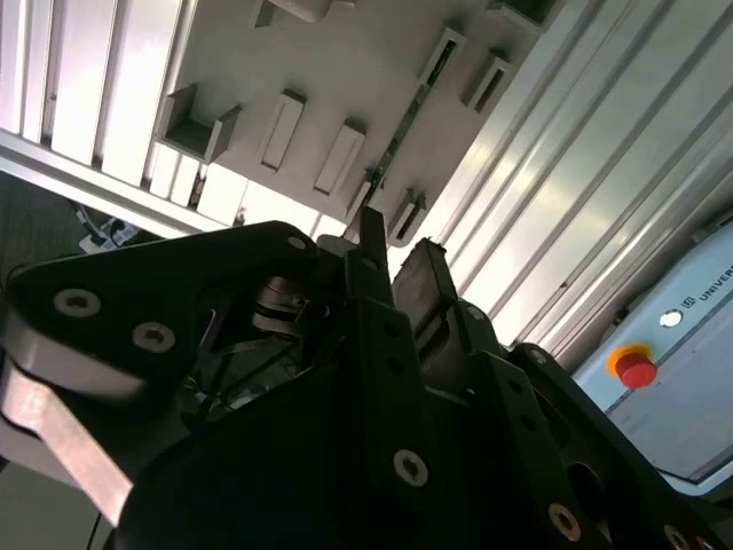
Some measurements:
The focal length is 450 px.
The picture puts point (304, 32) at a depth of 30 cm.
The picture puts point (648, 382) at a depth of 37 cm.
The picture puts point (596, 158) at a depth of 34 cm.
The picture puts point (188, 359) at a depth of 7 cm.
The picture puts point (190, 119) at a depth of 33 cm.
